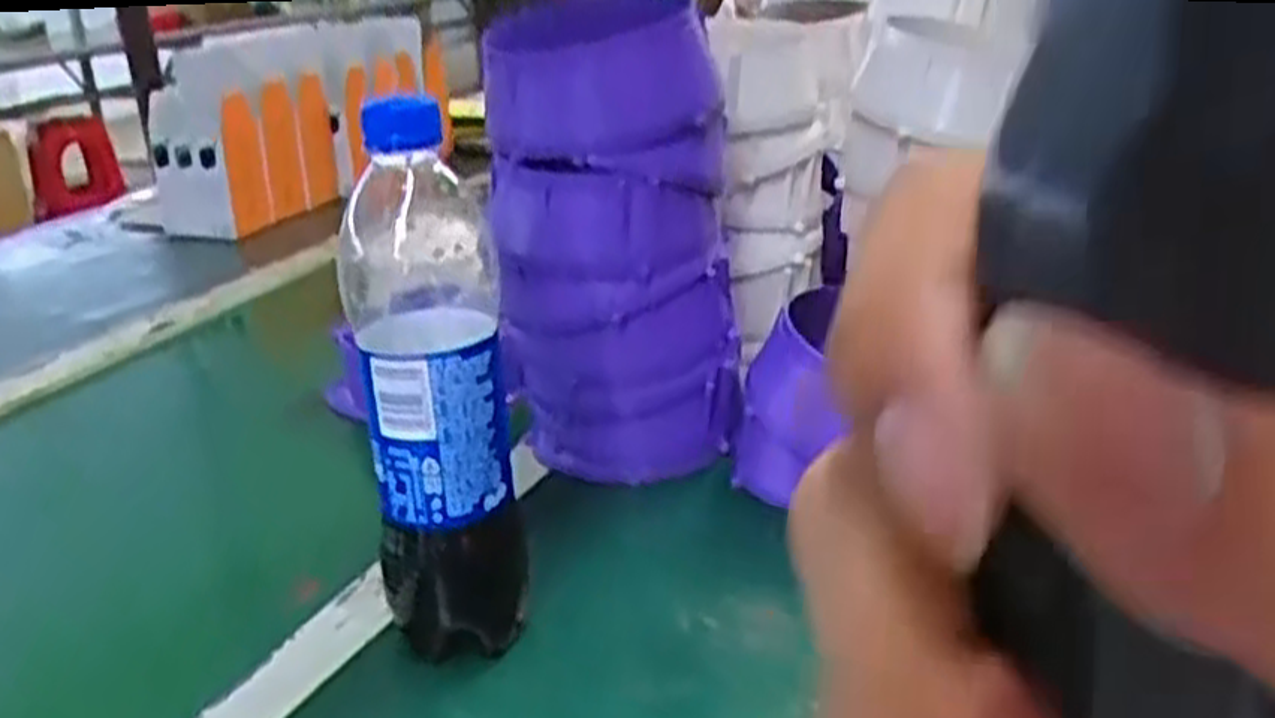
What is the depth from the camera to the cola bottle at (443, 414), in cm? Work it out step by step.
Edge pixels: (400, 94), (457, 652)
Actual size across the view ≈ 23.3 cm
Size in pixels = sqrt((457 - 400)^2 + (652 - 94)^2) = 561 px
Focal length ≈ 1200 px
Depth = focal length * actual size / size in pixels = 1200 * 23.3 / 561 = 49.8 cm
